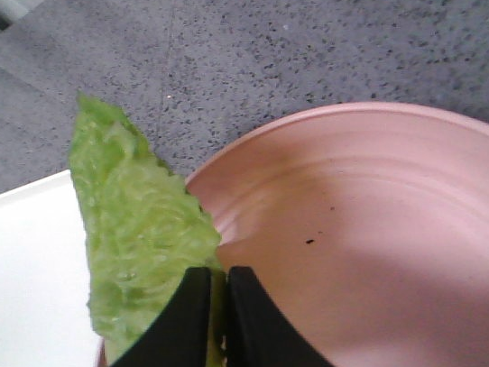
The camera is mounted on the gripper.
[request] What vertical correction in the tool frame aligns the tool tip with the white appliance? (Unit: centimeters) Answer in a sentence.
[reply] Measured in the wrist cam image, the white appliance's vertical distance from the end effector's aim line is 12.5 centimetres down.
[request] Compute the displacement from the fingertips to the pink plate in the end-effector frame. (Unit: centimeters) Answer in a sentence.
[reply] Along the gripper's own axes, the pink plate is offset from the fingertips by 5.7 centimetres right, 0.1 centimetres up and 5.8 centimetres forward.
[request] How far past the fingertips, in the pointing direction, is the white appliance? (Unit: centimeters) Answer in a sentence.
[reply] In the gripper's forward direction, the gap from the tips to the white appliance measures 13.7 centimetres.
